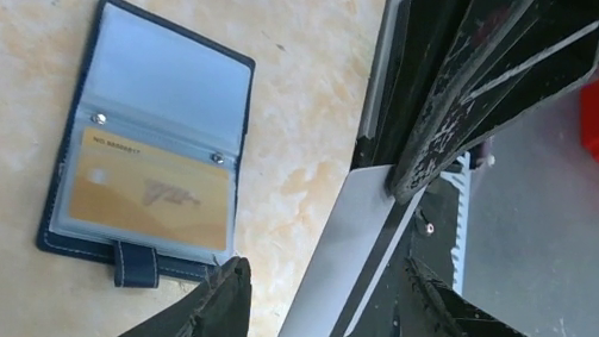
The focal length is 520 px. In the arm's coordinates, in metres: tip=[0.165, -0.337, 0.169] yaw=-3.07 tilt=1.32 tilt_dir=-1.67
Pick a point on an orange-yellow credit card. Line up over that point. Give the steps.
Orange-yellow credit card: at (148, 191)
Spot straight below the gripper: (155, 335)
Error right in the image ~ -0.018 m
Error up in the image ~ 0.072 m
Image right, in the arm's axes = (cos(yaw), sin(yaw)) = (cos(-3.07), sin(-3.07)) = (-0.997, -0.072)
Image up, in the arm's axes = (-sin(yaw), cos(yaw)) = (0.072, -0.997)
Move = error right * image right + error up * image up = -0.018 * (-0.997, -0.072) + 0.072 * (0.072, -0.997) = (0.023, -0.070) m
New position = tip + move = (0.165, -0.337) + (0.023, -0.070) = (0.188, -0.407) m
Distance to move = sqrt(0.023**2 + (-0.070)**2) = 0.074 m
Already lined up (within 0.02 m)? 0.074 >= 0.02, so no
